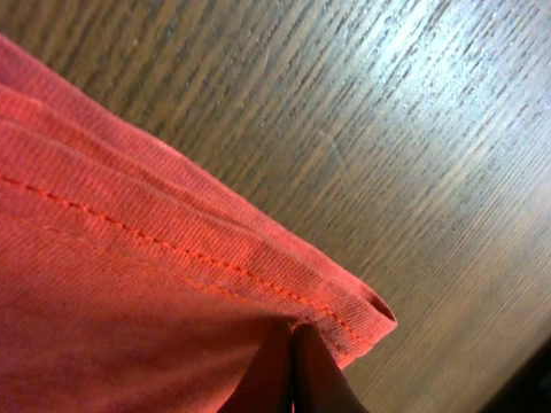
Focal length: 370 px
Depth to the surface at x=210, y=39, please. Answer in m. The camera is 0.063 meters from the surface at x=210, y=39.
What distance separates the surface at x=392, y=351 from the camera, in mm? Close to 126 millimeters.
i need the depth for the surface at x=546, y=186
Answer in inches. Close to 4.5 inches.
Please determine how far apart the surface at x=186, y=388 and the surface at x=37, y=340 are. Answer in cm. Approximately 3.9 centimeters.
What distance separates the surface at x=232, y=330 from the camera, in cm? About 9.4 centimeters.
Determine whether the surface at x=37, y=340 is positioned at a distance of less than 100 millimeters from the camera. yes
